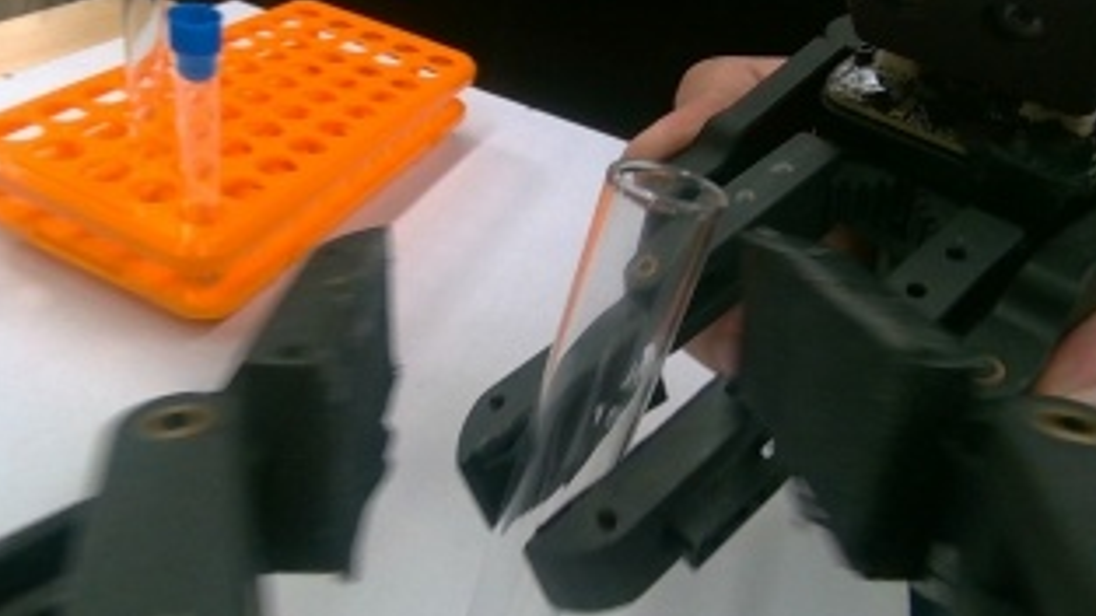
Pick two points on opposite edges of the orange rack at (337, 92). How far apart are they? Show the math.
True size: about 23.5 cm
Edge pixels: (31, 244), (470, 78)
Apparent size = sqrt((470 - 31)^2 + (244 - 78)^2) = 469 px
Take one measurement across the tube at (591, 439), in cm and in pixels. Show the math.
True size: about 1.3 cm
Edge pixels: (534, 418), (622, 451)
Apparent size = sqrt((622 - 534)^2 + (451 - 418)^2) = 94 px
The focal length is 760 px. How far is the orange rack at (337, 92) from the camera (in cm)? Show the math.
Depth = focal length * true size / apparent size = 760 * 23.5 / 469 = 38.1 cm
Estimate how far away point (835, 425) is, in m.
0.077
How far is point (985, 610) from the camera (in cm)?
6.3
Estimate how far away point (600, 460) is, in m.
0.106
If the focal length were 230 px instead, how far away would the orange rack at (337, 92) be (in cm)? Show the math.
Depth = focal length * true size / apparent size = 230 * 23.5 / 469 = 11.5 cm
